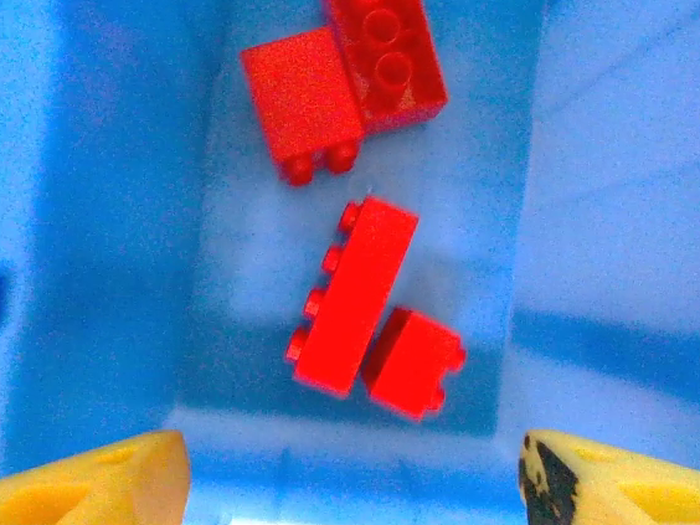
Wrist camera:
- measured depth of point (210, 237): 18.5 cm
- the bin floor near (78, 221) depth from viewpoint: 9.5 cm
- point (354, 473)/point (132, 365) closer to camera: point (132, 365)
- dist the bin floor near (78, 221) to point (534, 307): 14.9 cm
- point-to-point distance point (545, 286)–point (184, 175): 12.9 cm
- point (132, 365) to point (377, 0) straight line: 14.3 cm
